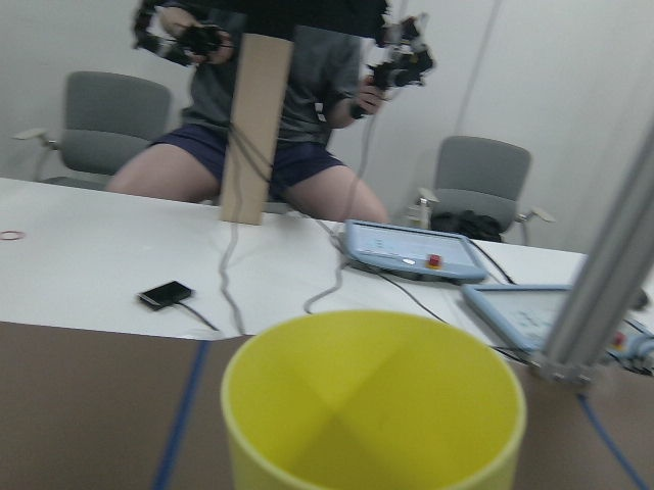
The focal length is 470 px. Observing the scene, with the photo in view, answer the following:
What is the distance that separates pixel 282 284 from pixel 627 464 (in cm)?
53.4

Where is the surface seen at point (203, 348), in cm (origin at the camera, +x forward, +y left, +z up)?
(52.7, 13.7, -11.3)

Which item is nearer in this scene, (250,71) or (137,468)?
(137,468)

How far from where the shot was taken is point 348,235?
941 mm

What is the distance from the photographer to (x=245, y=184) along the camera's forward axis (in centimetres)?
94.6

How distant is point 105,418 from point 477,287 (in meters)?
0.66

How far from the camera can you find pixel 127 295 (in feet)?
2.25

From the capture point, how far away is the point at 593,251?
0.50 m

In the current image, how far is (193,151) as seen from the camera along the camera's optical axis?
112.2cm

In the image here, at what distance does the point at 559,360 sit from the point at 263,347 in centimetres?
47.2

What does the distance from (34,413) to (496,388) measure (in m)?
0.39

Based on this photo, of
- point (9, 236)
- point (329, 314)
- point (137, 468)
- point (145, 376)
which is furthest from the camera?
point (9, 236)

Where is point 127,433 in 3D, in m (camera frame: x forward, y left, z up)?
(0.392, 0.165, -0.154)

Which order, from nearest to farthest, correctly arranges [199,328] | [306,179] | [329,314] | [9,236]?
[329,314] < [199,328] < [9,236] < [306,179]

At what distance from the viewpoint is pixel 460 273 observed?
889 millimetres

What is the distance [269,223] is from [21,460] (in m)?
0.68

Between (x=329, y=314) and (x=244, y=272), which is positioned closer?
(x=329, y=314)

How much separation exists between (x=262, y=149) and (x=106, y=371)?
0.58 meters

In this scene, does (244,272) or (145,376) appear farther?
(244,272)

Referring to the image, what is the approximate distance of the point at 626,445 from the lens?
0.46 meters

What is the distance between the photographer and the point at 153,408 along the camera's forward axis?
418 millimetres

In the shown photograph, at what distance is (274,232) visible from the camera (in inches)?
37.72

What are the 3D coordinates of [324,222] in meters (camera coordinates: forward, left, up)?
(1.034, 0.006, 0.055)
